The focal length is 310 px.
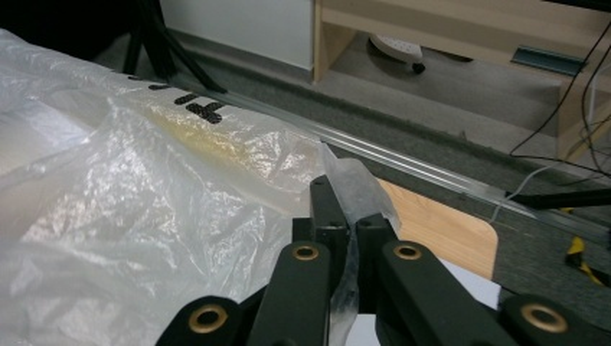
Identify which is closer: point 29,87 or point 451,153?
point 29,87

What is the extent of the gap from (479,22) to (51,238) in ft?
4.284

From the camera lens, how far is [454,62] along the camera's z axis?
1709 mm

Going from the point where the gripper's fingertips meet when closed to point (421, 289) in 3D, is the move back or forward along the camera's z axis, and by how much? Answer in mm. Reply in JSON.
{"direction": "back", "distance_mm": 55}

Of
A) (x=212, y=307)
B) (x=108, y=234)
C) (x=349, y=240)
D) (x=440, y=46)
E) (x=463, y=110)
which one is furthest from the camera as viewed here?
(x=463, y=110)

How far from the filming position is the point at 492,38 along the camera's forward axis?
1105 mm

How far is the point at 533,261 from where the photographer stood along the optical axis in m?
1.050

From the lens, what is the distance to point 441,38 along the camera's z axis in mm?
1190

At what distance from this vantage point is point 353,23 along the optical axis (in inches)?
52.04

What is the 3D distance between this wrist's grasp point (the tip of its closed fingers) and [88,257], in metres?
0.216

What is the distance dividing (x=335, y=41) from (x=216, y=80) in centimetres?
64.5

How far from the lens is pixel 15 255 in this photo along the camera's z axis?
23.2cm

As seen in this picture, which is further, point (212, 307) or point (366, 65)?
point (366, 65)

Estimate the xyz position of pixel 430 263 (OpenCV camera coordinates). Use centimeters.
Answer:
(2.6, 1.9, 6.6)

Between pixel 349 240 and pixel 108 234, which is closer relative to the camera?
pixel 349 240

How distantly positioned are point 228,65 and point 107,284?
5.387 feet

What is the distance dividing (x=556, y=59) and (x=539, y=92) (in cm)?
58.8

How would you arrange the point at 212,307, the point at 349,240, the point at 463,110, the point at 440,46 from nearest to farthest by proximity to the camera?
the point at 212,307
the point at 349,240
the point at 440,46
the point at 463,110

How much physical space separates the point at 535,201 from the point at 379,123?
662 mm

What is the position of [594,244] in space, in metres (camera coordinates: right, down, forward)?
(1.002, 0.248, 1.078)

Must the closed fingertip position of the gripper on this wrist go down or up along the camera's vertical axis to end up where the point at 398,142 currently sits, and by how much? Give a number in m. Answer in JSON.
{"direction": "up", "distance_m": 0.139}

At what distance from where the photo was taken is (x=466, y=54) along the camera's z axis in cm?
118.9

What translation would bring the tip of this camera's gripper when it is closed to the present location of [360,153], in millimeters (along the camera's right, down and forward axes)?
(226, -87, 1206)

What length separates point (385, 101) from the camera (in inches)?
59.48

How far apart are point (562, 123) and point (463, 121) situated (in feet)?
1.333

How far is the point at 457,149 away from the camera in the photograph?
131.9cm

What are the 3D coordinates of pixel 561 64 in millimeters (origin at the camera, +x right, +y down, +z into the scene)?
(871, -369, 1056)
